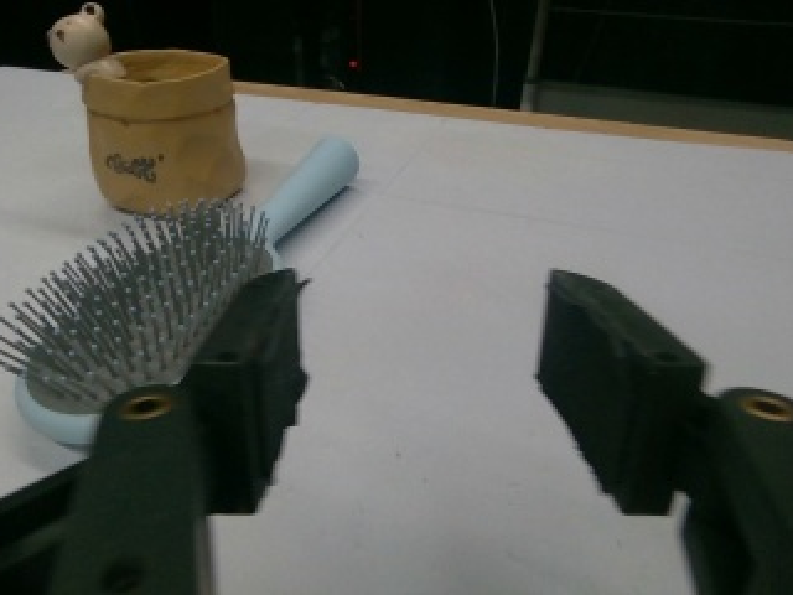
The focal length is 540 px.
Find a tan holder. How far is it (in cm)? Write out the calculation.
Location: (162, 112)
Edges: (90, 139), (234, 116)
Size in the image = √((234 − 90)² + (139 − 116)²) = 146 px
Real size ≈ 7.7 cm
Depth = focal length × real size / size in the image = 540 × 7.7 / 146 = 28.5 cm
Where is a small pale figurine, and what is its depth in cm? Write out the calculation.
Location: (78, 38)
Edges: (56, 57), (107, 38)
Size in the image = √((107 − 56)² + (57 − 38)²) = 54 px
Real size ≈ 2.6 cm
Depth = focal length × real size / size in the image = 540 × 2.6 / 54 = 26.0 cm
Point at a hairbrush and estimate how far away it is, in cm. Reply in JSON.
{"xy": [102, 335], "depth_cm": 16.5}
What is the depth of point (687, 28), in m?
1.381
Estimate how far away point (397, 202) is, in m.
0.316
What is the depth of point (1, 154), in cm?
38.9
